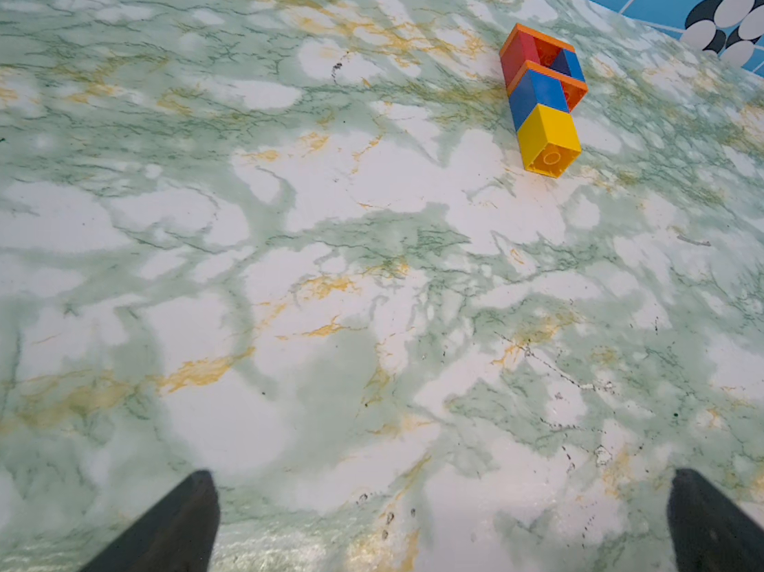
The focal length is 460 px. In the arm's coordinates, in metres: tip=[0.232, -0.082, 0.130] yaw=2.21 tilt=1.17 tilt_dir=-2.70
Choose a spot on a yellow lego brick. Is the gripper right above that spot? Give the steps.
Yellow lego brick: pixel (547, 133)
Going straight down, the gripper lands at: (305, 549)
Error right in the picture ≈ 0.130 m
Error up in the picture ≈ 0.247 m
Picture right, in the arm's axes = (cos(yaw), sin(yaw)) = (cos(2.21), sin(2.21)) = (-0.597, 0.803)
Picture up, in the arm's axes = (-sin(yaw), cos(yaw)) = (-0.803, -0.597)
Move = error right × picture right + error up × picture up = 0.130 × (-0.597, 0.803) + 0.247 × (-0.803, -0.597) = (-0.276, -0.043) m
New position = tip + move = (0.232, -0.082) + (-0.276, -0.043) = (-0.044, -0.125) m
Length of the move = √((-0.276)² + (-0.043)²) = 0.279 m
Lined up (within 0.02 m)? 0.279 ≥ 0.02, so no
